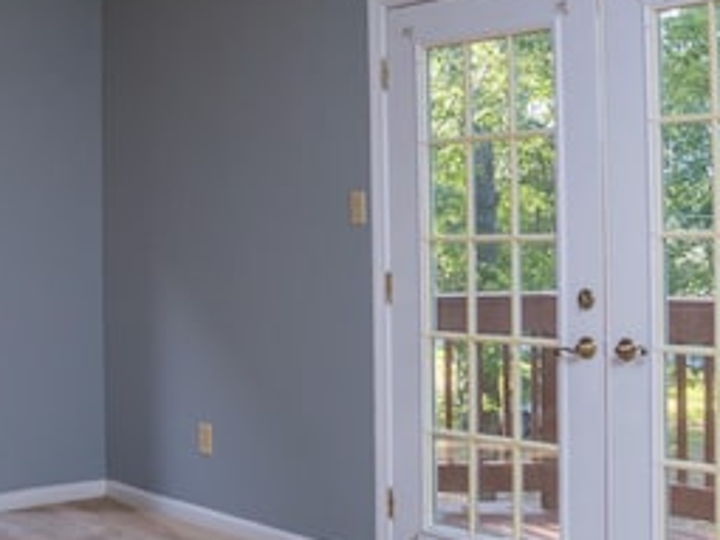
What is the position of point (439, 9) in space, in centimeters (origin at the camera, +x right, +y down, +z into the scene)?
(27, -91, 430)

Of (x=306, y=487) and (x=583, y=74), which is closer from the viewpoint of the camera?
(x=583, y=74)

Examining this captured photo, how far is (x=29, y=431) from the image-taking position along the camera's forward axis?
559cm

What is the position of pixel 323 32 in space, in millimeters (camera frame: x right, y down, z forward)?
(-144, -915, 4711)

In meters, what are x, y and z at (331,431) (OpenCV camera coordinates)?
(-0.11, 0.61, 4.73)

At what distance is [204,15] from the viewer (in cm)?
523

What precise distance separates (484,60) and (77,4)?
7.91 feet

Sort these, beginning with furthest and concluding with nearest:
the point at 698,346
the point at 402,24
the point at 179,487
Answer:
the point at 179,487 → the point at 402,24 → the point at 698,346

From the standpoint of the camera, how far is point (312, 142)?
478 centimetres

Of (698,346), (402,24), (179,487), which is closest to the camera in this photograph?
(698,346)

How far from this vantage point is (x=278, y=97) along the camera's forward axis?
4920mm

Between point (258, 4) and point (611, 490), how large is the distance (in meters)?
2.38

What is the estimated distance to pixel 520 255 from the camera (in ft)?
13.5

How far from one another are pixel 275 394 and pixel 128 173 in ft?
4.63

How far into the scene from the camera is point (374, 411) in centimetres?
456

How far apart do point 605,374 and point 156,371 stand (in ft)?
7.76

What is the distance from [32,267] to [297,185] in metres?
1.51

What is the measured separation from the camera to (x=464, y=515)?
4.31m

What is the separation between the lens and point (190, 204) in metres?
5.35

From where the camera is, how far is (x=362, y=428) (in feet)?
15.1

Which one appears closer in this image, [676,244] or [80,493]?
[676,244]

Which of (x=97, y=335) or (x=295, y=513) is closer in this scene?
(x=295, y=513)

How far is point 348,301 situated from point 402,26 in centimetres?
103
